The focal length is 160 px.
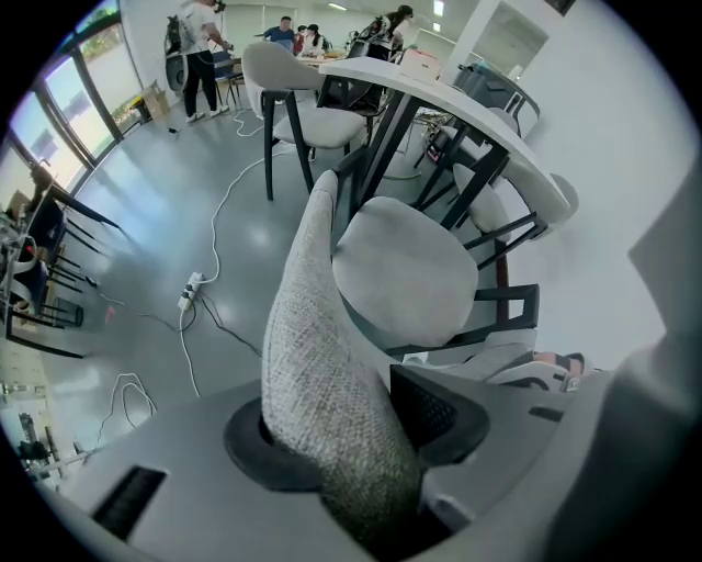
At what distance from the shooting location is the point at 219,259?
74.1cm

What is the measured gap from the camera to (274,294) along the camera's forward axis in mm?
756

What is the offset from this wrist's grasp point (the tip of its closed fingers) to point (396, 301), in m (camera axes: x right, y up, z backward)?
(0.097, 0.010, -0.284)

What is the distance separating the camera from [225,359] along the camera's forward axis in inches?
24.58

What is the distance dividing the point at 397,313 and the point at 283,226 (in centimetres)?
79.1

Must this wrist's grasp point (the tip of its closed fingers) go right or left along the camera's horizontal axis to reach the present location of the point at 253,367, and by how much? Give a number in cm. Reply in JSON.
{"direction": "left", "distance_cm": 46.4}

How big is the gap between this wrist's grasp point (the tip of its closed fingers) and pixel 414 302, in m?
0.325

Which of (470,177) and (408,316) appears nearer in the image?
(408,316)

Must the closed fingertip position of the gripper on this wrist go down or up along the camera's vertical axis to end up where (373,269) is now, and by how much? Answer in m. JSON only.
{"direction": "up", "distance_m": 0.088}

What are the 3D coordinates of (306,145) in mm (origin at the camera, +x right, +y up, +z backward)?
(-179, 529, -512)

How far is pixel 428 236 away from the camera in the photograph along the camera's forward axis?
0.447 metres

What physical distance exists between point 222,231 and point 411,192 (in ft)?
4.319

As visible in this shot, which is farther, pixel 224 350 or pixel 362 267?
pixel 224 350

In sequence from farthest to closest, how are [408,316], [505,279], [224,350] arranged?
[505,279]
[224,350]
[408,316]

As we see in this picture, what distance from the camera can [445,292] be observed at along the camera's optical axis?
42.0cm

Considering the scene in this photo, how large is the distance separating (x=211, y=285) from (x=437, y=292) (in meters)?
0.998

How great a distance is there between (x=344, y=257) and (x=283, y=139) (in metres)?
0.598

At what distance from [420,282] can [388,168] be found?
1.191 metres

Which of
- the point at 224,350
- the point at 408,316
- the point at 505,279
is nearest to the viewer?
the point at 408,316

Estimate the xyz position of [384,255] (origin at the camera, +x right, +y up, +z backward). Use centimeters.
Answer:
(8.0, 7.3, -41.7)

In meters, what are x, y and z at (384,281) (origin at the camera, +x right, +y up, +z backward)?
(0.077, 0.005, -0.401)

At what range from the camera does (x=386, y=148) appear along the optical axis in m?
0.401

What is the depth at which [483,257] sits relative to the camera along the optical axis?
1115 mm

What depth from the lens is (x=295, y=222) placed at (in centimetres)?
88.3

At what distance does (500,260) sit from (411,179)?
39.64 inches

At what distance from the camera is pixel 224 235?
77.8 cm

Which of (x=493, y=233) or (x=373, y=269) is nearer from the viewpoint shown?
(x=373, y=269)
